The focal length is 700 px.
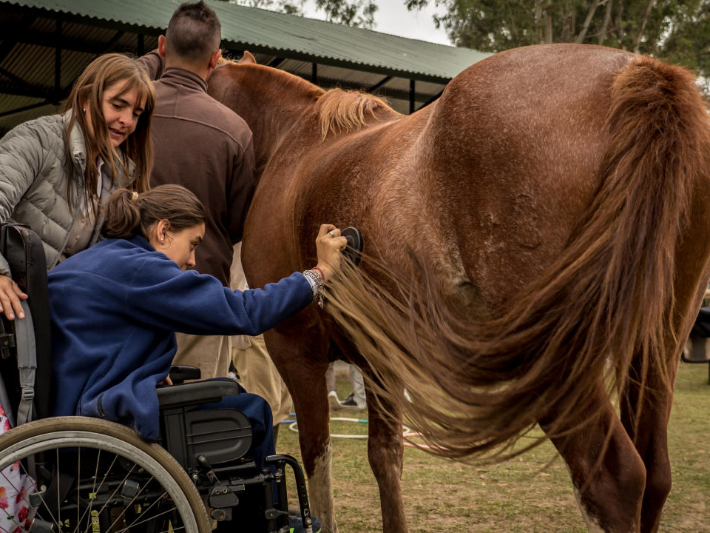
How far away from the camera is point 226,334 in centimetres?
187

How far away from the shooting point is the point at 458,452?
1909mm

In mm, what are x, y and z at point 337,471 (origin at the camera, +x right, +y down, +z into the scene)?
(-102, 1186, 4047)

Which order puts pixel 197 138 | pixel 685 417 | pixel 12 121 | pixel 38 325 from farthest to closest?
1. pixel 12 121
2. pixel 685 417
3. pixel 197 138
4. pixel 38 325

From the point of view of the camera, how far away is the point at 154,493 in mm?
1716

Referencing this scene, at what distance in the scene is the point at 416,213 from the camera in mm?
2013

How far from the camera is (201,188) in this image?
2794 millimetres

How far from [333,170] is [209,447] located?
1094 millimetres

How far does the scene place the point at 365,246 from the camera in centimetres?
217

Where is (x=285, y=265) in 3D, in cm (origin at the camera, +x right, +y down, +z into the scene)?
(-28, 0, 279)

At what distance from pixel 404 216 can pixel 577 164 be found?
0.51m

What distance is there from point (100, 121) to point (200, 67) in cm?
108

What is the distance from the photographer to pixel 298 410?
9.26ft

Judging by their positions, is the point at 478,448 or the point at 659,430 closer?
the point at 478,448

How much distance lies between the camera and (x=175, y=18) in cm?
311

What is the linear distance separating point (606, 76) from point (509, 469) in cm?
301

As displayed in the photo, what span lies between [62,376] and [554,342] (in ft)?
4.09

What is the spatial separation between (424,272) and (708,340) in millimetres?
7470

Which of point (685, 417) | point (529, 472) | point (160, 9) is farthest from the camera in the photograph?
point (160, 9)

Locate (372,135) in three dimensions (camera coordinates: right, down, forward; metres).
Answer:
(0.06, -0.47, 2.48)

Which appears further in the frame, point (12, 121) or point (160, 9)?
point (12, 121)

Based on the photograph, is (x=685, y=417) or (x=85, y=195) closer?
(x=85, y=195)

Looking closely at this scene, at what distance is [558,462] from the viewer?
193 inches
